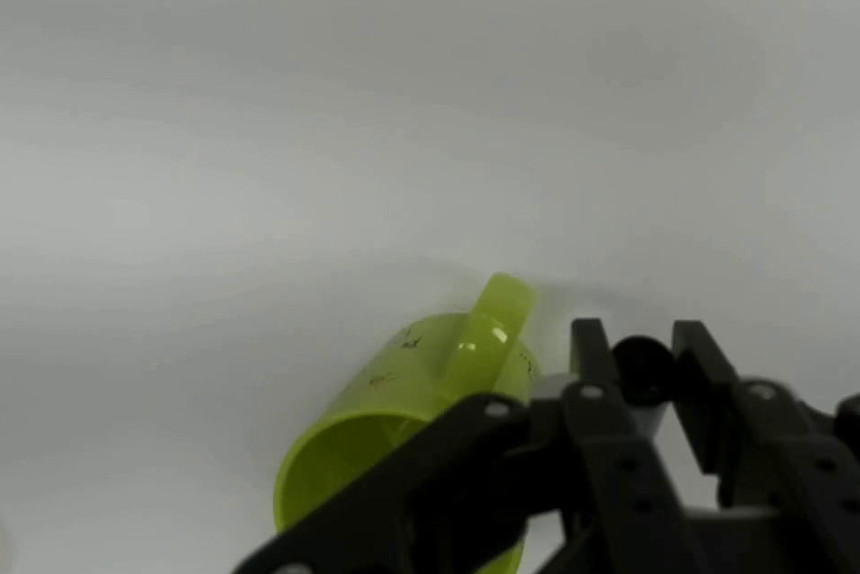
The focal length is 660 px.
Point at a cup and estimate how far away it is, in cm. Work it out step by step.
Pixel: (429, 366)
Opposite edges: (277, 476), (518, 333)
Size in the image = √((518 - 277)² + (476 - 333)²) = 280 px
Real size ≈ 9.2 cm
Depth = focal length · real size / size in the image = 660 · 9.2 / 280 = 21.7 cm
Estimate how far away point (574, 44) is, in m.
0.257
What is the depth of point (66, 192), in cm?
30.5
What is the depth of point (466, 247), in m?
0.286
